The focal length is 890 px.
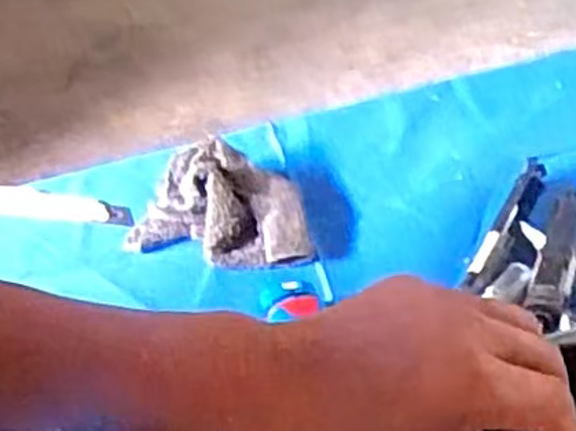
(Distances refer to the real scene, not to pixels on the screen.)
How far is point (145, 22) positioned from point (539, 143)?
4.756 ft

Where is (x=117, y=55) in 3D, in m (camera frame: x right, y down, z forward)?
(-0.367, -0.343, 1.942)

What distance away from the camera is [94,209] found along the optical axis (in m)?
0.59

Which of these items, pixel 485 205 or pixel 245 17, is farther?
pixel 245 17

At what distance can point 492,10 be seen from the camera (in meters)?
2.02

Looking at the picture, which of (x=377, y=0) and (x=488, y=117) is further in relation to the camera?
(x=377, y=0)

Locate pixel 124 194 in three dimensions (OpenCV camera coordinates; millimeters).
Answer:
(-111, -14, 605)

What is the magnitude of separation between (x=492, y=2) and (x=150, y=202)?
1.59 meters

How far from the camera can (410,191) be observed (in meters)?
0.59

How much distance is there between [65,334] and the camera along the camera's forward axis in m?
0.35

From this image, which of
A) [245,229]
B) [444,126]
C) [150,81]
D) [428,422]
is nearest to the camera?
[428,422]

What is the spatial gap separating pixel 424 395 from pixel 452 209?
10.61 inches

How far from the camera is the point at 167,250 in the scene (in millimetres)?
561

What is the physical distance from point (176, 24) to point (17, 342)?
5.440 feet

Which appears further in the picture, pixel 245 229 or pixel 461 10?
pixel 461 10

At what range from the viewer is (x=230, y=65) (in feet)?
6.23

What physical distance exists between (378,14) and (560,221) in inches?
55.68

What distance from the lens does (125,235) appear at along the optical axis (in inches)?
22.47

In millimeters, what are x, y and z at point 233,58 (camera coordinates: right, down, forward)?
(-116, -329, 1901)

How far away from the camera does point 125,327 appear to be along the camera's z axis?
0.36 meters

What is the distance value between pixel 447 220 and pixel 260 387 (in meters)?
0.27

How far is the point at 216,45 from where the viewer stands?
190.3 centimetres

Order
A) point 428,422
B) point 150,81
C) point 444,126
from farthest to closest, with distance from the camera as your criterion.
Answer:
1. point 150,81
2. point 444,126
3. point 428,422
